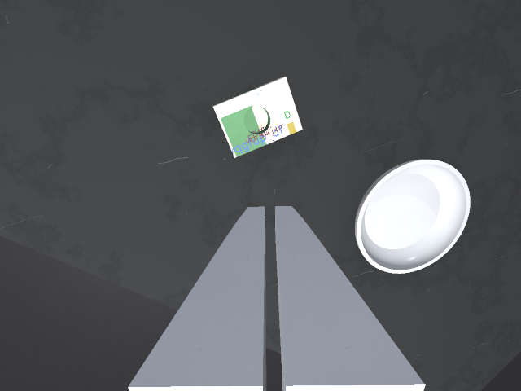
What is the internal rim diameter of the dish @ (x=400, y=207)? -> 13.2 centimeters
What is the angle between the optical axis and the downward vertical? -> 22 deg
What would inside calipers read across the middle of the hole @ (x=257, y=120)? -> 2.6 centimeters
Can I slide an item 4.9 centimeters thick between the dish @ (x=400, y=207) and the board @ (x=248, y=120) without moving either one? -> yes
